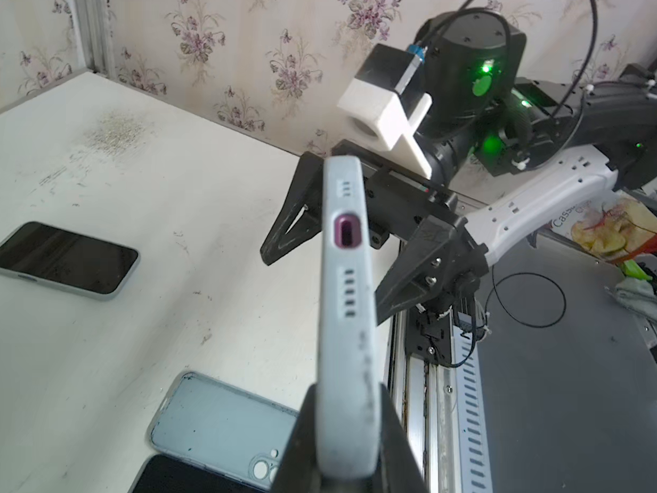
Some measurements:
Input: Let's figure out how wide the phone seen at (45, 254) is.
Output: roughly 7.5 centimeters
